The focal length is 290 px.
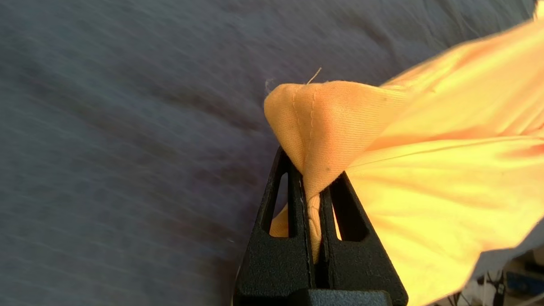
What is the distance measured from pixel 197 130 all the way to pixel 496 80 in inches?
8.21

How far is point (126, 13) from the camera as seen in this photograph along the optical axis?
147 mm

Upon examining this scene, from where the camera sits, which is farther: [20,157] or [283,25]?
[283,25]

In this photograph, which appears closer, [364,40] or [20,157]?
[20,157]

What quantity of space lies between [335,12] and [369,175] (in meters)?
0.125

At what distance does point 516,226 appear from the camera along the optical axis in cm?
22.6

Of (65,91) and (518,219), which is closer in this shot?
(65,91)

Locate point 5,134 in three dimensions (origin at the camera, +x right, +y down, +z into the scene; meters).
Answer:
(-0.106, -0.007, 0.117)

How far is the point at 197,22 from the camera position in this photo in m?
0.165

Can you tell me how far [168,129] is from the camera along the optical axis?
5.76 inches

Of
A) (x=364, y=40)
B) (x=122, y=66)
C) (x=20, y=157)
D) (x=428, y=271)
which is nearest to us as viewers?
(x=20, y=157)

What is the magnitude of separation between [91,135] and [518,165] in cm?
29.2

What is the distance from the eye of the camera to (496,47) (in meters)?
0.201

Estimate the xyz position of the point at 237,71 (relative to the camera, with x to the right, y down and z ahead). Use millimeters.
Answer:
(-21, -48, 173)

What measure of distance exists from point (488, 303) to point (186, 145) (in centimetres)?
141.2

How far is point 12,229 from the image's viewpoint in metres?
0.114

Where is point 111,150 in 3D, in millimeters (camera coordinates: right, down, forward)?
(-72, -1, 132)

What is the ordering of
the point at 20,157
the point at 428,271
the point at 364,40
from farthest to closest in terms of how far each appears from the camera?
the point at 364,40
the point at 428,271
the point at 20,157

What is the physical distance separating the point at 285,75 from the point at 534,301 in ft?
4.638

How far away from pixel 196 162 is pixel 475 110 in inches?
7.61

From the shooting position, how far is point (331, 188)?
10.6 centimetres

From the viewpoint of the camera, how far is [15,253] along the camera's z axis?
0.114 metres

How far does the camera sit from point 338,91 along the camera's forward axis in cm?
9.5
